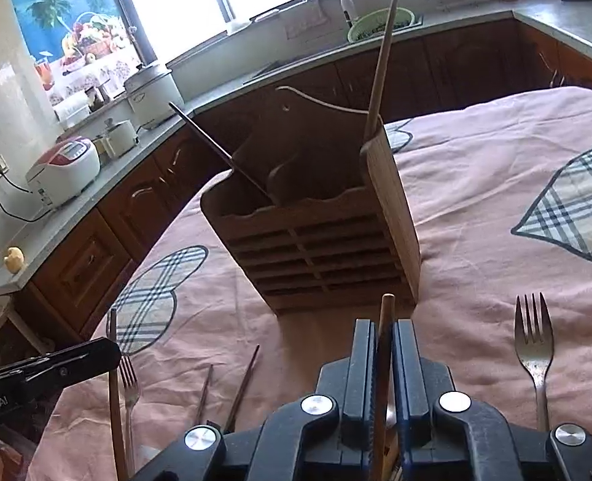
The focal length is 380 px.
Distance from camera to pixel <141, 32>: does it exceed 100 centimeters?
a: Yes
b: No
a: Yes
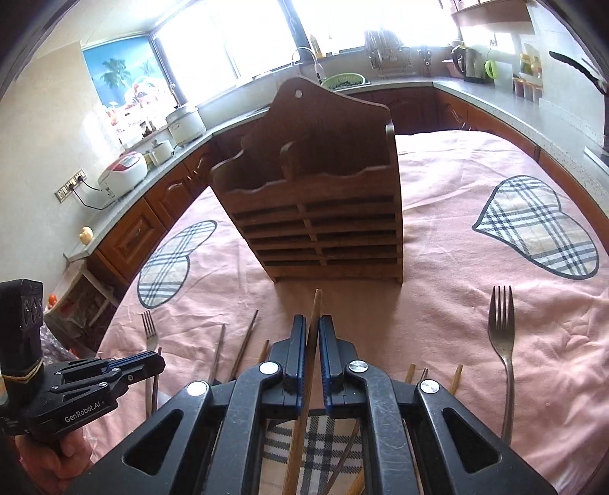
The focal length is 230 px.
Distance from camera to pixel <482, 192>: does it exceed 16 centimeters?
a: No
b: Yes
b: Yes
